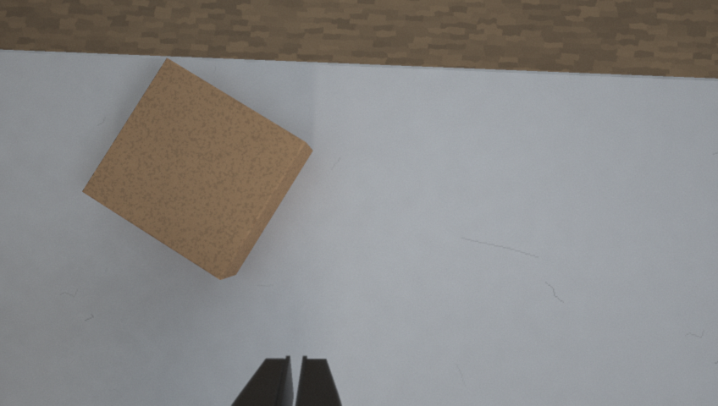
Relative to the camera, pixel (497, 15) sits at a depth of 85.3 cm.
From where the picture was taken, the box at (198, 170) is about 19.7 cm away.
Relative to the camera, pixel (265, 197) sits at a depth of 19.5 cm.
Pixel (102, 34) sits 88.5 cm from the camera.
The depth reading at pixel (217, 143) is 19.7 cm.
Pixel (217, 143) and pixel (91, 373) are 13.0 cm apart.
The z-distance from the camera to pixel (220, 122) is 19.8 cm.
